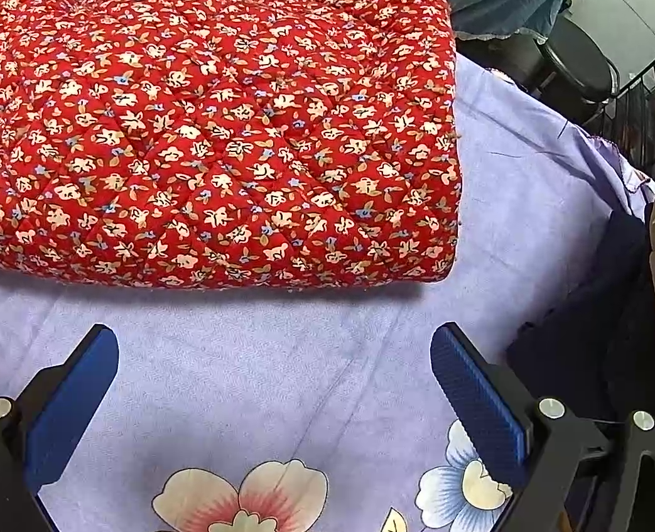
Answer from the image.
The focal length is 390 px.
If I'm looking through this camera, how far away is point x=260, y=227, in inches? Approximately 8.9 in.
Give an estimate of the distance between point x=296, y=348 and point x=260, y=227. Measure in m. Approximately 0.116 m.
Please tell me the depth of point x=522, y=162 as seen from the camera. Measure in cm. Approximately 38.5 cm.
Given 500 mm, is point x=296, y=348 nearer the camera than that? Yes.
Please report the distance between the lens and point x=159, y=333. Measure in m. Approximately 0.276 m.
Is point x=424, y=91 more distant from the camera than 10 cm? Yes.
